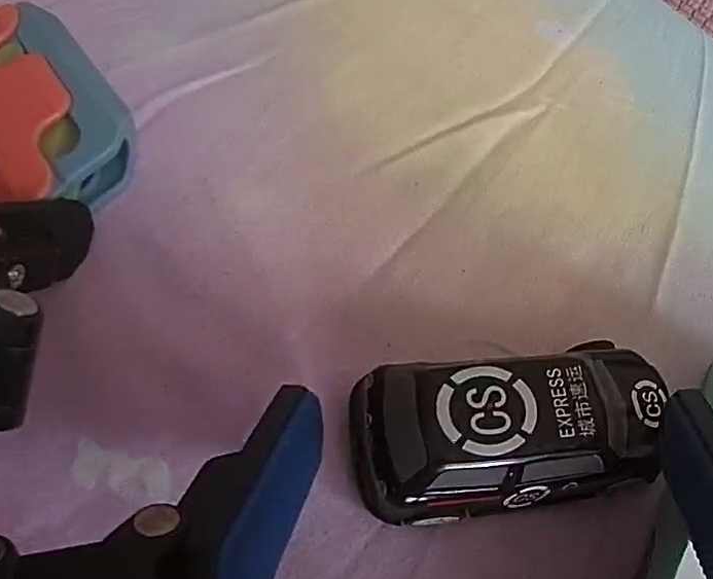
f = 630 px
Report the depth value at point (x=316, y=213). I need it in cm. It's roughly 15.6 cm from the lens.
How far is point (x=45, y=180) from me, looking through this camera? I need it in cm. 13.2 cm or so.
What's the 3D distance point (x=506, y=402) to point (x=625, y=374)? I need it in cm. Approximately 3.1 cm.
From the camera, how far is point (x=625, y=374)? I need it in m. I'd say 0.125 m.
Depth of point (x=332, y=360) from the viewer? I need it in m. Maybe 0.141 m.
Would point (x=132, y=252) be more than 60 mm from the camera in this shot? yep
